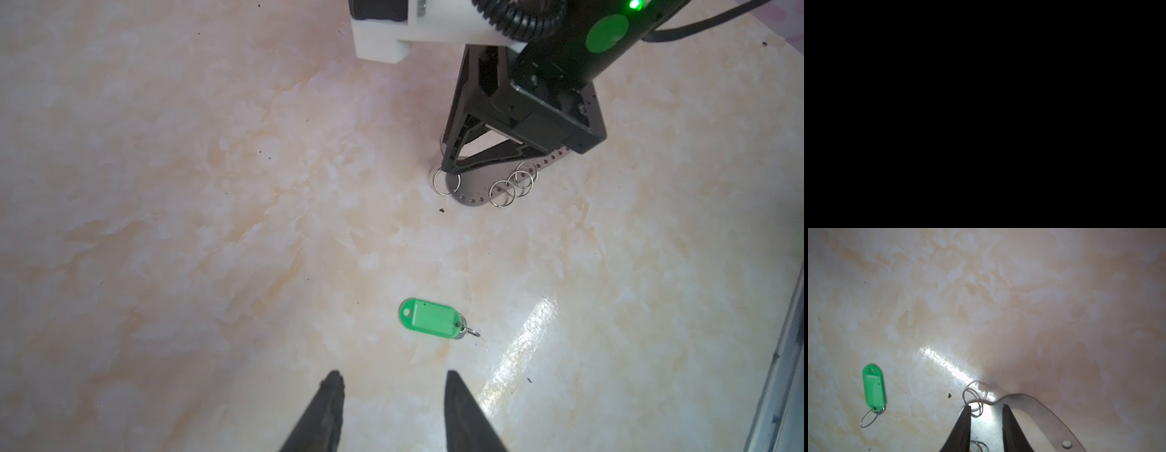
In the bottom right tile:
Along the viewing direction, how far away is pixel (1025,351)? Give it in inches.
3.9
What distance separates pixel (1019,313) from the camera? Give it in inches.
3.7
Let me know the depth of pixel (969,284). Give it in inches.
3.8
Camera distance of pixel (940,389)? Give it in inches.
4.7
